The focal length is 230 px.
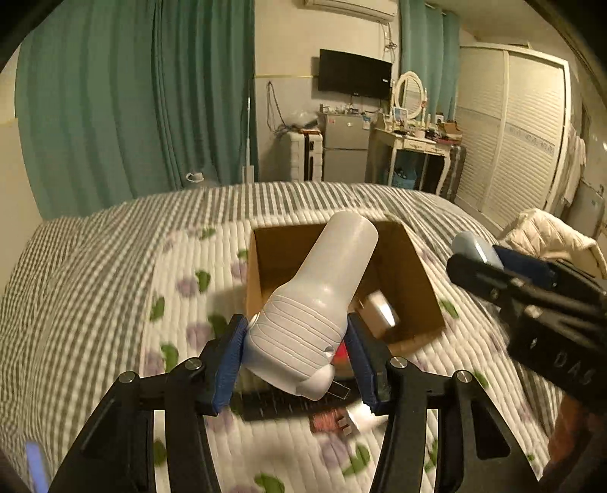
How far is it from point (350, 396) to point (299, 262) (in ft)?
0.701

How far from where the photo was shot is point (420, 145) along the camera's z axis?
1.719 metres

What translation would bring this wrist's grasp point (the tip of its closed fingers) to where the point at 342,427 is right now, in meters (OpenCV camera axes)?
(0.059, 0.172, 0.097)

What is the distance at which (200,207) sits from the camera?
52.8 centimetres

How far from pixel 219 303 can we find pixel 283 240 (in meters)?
0.139

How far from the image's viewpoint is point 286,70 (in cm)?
157.1

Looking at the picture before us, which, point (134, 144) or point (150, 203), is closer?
point (150, 203)

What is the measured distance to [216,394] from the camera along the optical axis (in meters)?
0.062

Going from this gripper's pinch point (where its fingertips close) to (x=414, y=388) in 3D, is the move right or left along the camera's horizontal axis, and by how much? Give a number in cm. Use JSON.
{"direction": "right", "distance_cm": 4.0}

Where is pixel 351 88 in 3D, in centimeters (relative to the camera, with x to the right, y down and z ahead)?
(52.7, -158.5, 168.7)

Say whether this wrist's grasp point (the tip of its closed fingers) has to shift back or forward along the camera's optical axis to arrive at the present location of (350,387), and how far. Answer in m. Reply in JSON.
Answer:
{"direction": "forward", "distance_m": 0.122}

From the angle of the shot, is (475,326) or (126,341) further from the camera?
(475,326)

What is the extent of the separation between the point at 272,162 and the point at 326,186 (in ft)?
5.520

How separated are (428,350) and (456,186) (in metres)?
2.560

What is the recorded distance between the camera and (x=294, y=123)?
170.5cm

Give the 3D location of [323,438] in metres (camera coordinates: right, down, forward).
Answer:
(0.035, 0.214, 0.217)

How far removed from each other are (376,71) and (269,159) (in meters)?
1.402

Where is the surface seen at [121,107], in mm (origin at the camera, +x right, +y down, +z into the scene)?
(-1134, -996, 959)

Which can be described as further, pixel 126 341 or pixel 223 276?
pixel 223 276

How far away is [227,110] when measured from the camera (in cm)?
176.6

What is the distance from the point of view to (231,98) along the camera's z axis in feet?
5.567

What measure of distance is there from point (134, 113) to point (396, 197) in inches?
71.28

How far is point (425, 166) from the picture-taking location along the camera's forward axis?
216.3 centimetres

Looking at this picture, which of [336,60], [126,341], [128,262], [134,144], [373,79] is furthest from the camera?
[373,79]

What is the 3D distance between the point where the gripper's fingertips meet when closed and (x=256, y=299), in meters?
0.169

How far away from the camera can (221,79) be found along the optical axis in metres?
1.552

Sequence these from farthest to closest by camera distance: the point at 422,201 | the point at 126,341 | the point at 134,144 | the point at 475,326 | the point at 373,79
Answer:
the point at 373,79 > the point at 134,144 > the point at 422,201 > the point at 475,326 > the point at 126,341
